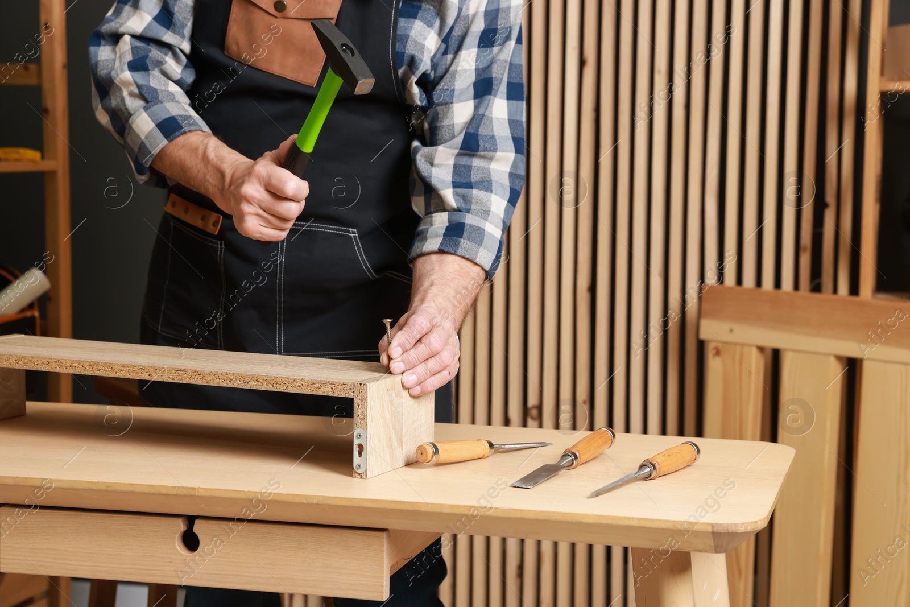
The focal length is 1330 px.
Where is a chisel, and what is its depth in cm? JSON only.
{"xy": [468, 450], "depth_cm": 177.3}
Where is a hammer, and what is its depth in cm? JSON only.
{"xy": [327, 90], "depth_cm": 173.2}
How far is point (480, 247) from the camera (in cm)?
203.6
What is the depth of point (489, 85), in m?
2.126
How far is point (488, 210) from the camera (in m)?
2.064
